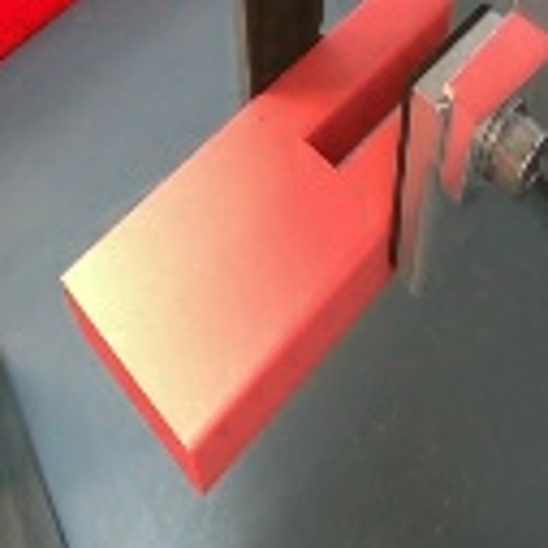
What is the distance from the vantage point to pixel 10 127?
30.2 centimetres

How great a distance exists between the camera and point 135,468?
231mm

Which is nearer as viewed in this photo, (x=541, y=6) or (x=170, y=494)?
(x=541, y=6)

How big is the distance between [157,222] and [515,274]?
0.552ft

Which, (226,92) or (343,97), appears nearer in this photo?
(343,97)

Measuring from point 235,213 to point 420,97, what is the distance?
43 mm

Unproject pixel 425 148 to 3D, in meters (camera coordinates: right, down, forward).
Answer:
(0.025, -0.016, 0.111)

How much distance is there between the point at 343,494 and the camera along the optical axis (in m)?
0.223

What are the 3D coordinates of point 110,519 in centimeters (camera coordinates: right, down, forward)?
(-5.4, 6.1, 22.4)

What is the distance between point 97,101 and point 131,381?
0.668 ft

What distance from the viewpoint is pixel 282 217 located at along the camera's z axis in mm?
134

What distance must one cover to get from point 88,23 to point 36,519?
185mm

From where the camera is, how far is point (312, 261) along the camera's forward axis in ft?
0.422

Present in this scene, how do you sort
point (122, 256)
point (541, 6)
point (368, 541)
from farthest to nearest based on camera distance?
point (368, 541)
point (122, 256)
point (541, 6)

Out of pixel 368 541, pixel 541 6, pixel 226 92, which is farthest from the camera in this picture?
pixel 226 92

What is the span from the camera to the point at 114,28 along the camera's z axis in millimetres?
327

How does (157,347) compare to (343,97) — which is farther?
(343,97)

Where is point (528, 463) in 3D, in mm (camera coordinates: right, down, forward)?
(87, 49, 223)

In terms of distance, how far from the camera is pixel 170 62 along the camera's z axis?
0.315 m

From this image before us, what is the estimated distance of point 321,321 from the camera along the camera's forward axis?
0.418ft

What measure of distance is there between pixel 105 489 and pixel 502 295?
15.3 cm

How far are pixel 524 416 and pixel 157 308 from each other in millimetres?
155

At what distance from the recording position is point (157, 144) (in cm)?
29.3
